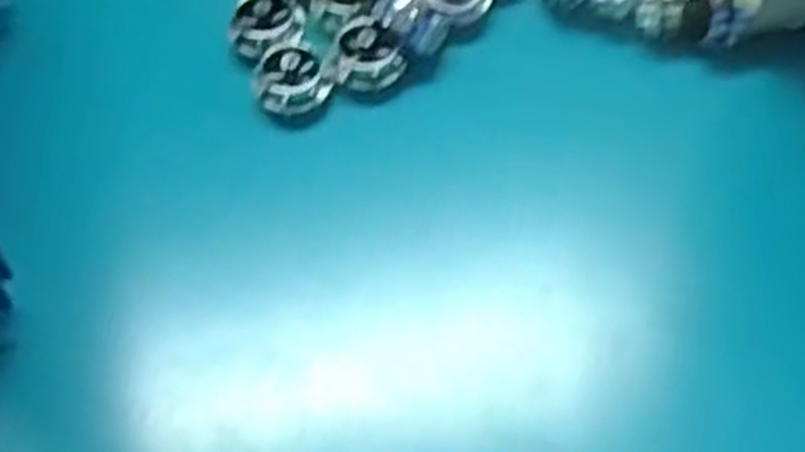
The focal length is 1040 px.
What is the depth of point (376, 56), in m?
0.337
